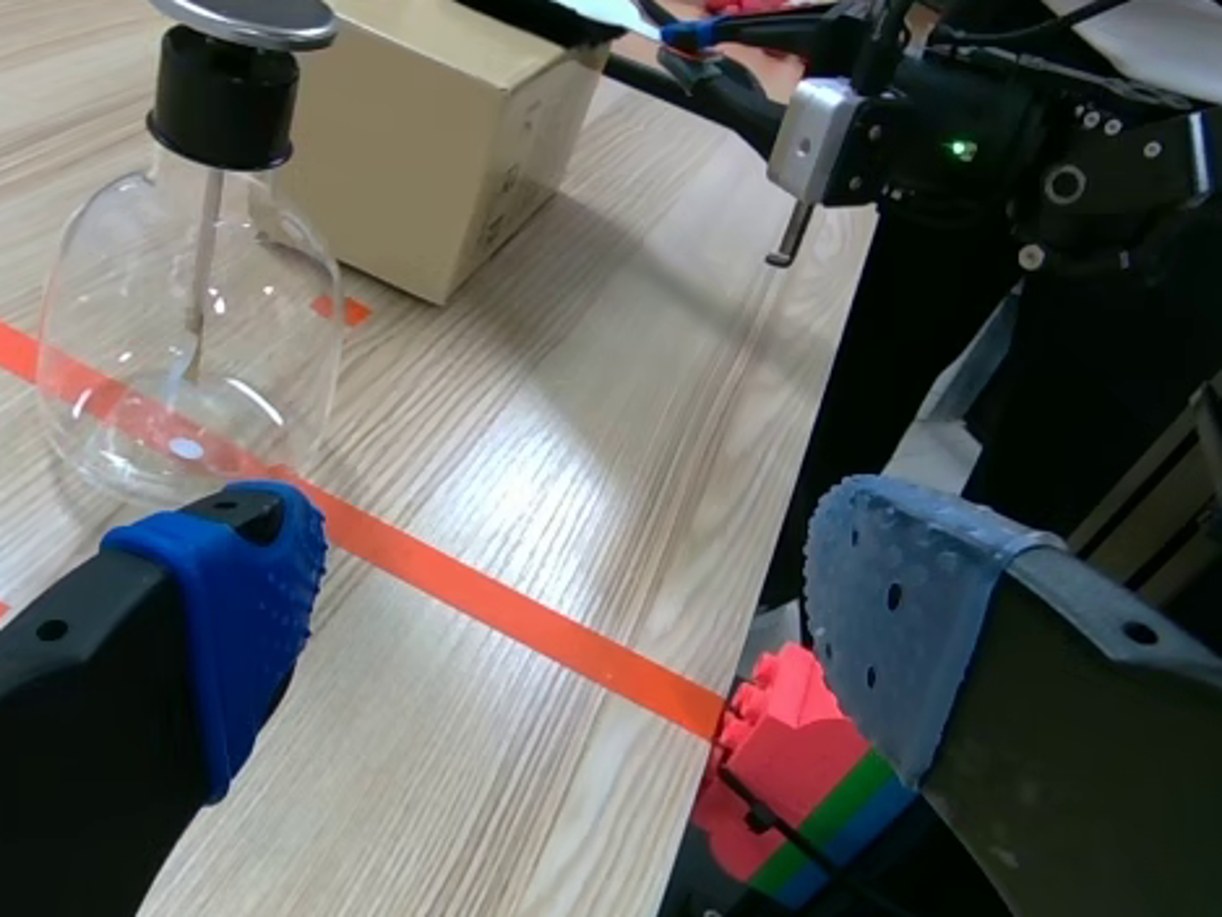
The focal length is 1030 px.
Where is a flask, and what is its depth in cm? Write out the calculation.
Position in the image: (186, 295)
Edges: (77, 212), (337, 264)
Apparent size = √((337 − 77)² + (264 − 212)²) = 265 px
Physical size ≈ 7.7 cm
Distance from the camera = focal length × physical size / apparent size = 1030 × 7.7 / 265 = 29.9 cm
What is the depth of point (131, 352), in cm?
29.3
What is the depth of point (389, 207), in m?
0.440
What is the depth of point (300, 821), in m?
0.268
